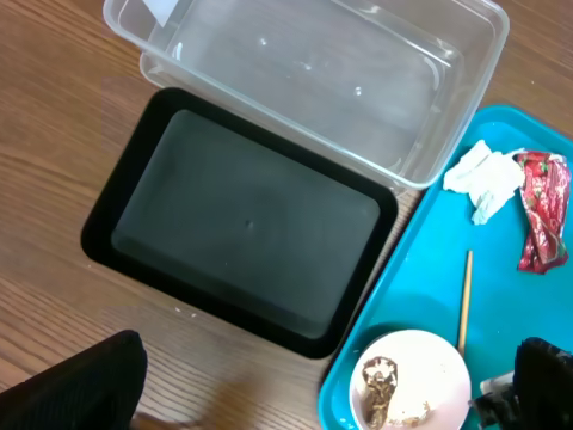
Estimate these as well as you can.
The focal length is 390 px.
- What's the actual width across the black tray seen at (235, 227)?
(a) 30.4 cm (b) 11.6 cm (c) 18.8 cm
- (c) 18.8 cm
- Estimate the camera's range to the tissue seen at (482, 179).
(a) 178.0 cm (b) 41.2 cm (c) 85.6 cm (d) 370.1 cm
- (b) 41.2 cm
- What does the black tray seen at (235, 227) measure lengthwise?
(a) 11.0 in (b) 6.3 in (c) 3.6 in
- (a) 11.0 in
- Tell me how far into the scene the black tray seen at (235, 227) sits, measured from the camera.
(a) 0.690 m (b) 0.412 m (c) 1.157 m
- (b) 0.412 m
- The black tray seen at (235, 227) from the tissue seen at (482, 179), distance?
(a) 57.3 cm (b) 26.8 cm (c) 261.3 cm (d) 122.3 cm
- (b) 26.8 cm
